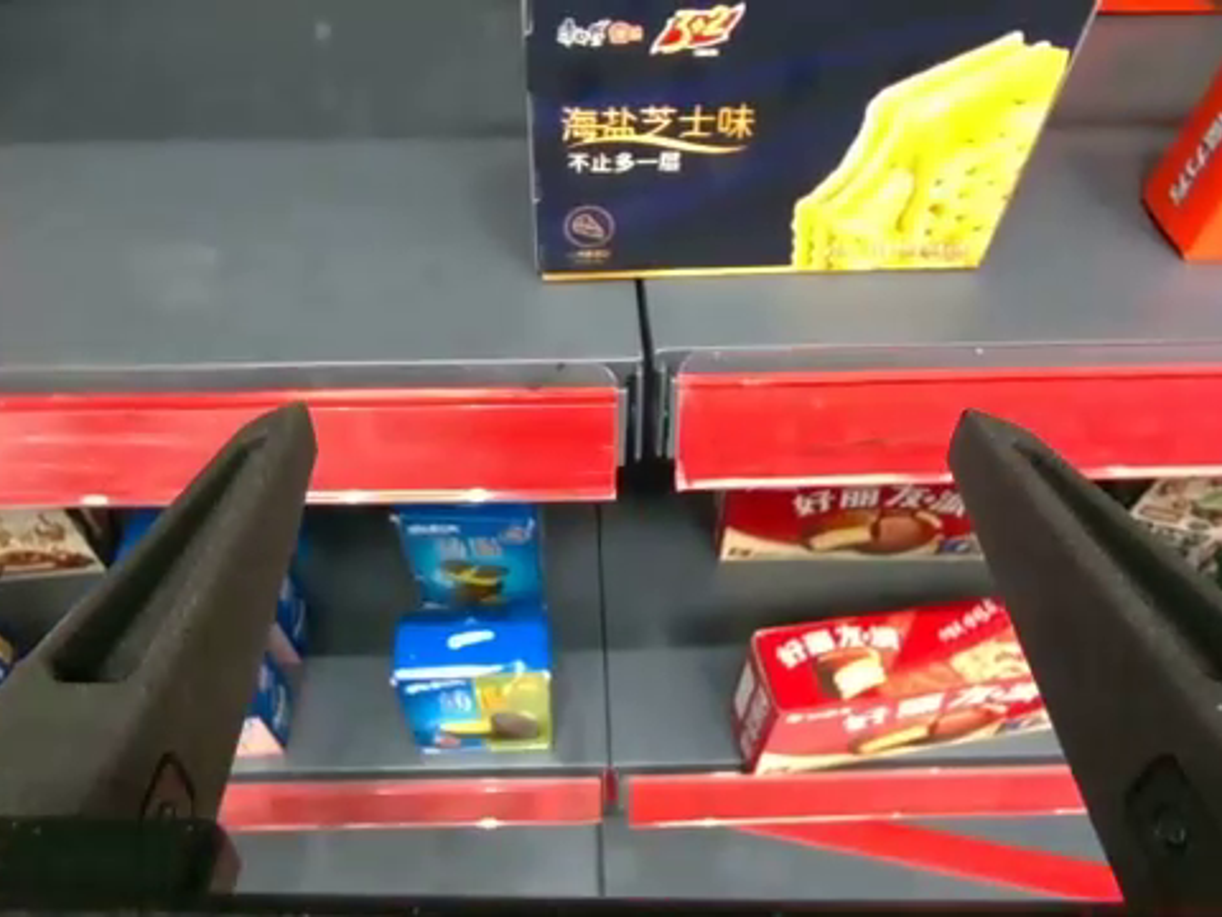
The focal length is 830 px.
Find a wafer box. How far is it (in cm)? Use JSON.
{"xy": [782, 136], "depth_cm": 25.1}
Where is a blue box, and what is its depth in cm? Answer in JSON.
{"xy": [472, 548], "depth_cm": 60.6}
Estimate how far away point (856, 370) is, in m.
0.270
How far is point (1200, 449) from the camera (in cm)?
27.3
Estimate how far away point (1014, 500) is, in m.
0.107
